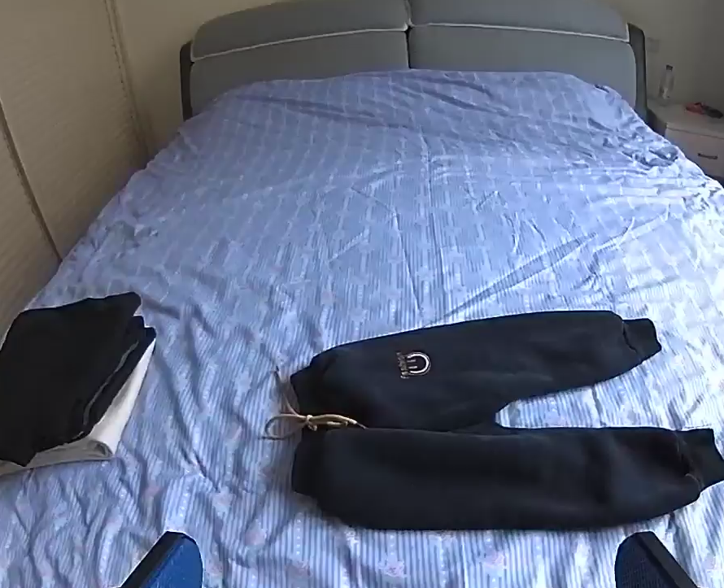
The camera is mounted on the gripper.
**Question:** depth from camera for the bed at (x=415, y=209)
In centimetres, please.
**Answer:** 98.7 centimeters.

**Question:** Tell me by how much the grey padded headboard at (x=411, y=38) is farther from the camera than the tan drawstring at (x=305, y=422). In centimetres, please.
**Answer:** 121.5 centimeters.

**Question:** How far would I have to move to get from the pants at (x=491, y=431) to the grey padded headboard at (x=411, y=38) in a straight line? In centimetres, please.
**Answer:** 171.6 centimeters.

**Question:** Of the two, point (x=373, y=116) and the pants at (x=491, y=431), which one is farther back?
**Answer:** Point (x=373, y=116).

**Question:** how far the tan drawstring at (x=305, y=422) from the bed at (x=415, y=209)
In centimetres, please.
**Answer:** 54.5 centimeters.

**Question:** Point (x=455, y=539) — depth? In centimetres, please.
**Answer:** 46.8 centimeters.

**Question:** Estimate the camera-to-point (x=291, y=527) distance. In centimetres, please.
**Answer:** 49.8 centimeters.

